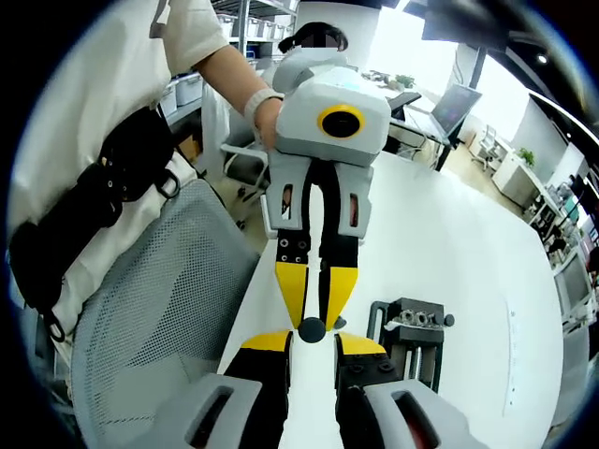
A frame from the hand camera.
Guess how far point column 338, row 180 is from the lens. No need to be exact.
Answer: 6 inches.
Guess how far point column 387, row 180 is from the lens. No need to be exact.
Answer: 19 inches.
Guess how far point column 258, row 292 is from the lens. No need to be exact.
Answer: 11 inches.
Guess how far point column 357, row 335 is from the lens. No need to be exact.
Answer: 10 inches.
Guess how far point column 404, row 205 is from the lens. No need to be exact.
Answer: 17 inches.
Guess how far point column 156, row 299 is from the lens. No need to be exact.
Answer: 7 inches.
